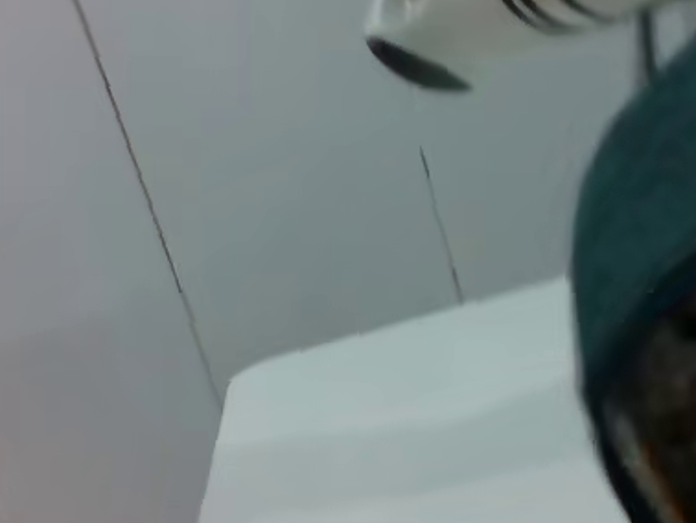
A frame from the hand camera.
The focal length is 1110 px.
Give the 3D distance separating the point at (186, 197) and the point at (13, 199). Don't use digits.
Nineteen centimetres

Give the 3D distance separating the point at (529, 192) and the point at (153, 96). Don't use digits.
Forty-two centimetres

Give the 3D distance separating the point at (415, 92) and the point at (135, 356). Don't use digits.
Forty-five centimetres

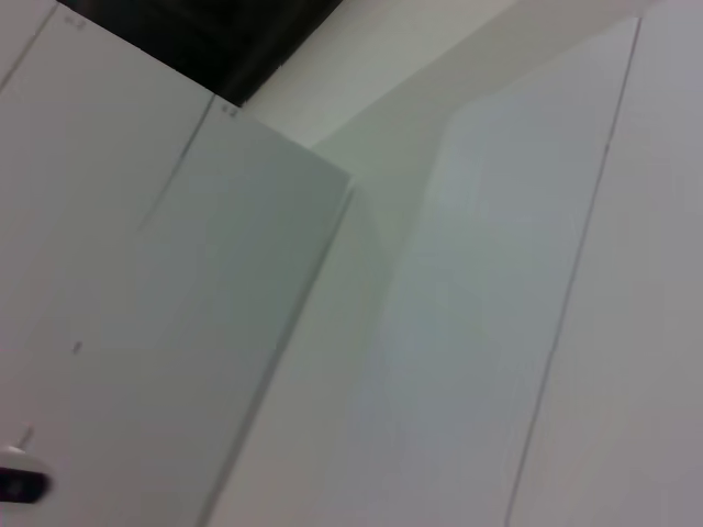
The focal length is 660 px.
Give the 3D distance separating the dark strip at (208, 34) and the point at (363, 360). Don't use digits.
Two hundred sixty-seven centimetres

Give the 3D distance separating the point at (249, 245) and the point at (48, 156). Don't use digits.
Thirty-five centimetres

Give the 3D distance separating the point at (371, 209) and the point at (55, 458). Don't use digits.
Sixty-four centimetres

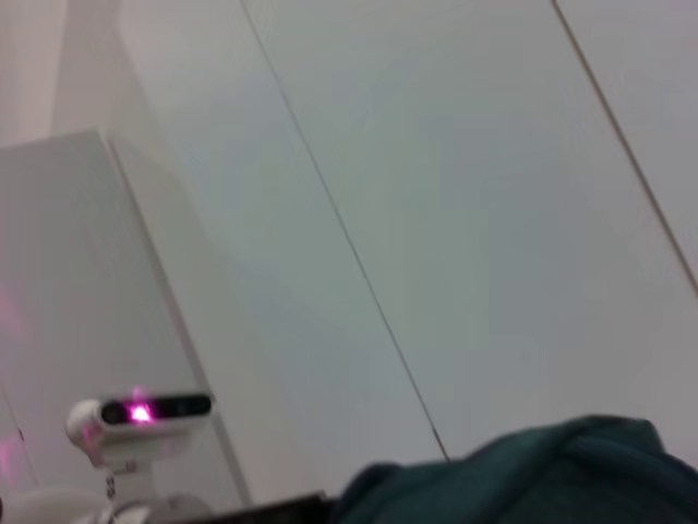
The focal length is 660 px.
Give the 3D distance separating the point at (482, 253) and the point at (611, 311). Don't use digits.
Thirteen centimetres

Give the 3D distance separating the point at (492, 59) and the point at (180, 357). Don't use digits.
Ninety-two centimetres

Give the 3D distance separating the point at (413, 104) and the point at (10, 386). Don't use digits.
Eighty-nine centimetres

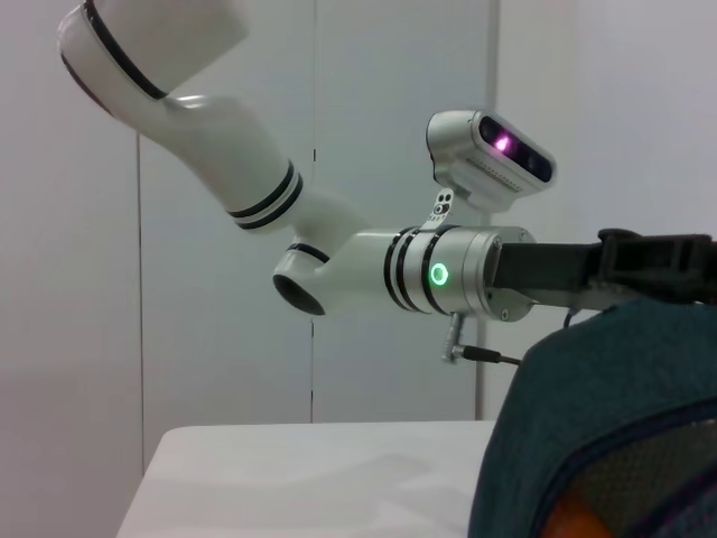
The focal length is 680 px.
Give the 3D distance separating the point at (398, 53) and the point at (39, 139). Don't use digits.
Sixty-three centimetres

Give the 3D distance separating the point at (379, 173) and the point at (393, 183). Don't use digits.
Three centimetres

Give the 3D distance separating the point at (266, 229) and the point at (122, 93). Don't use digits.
Sixteen centimetres

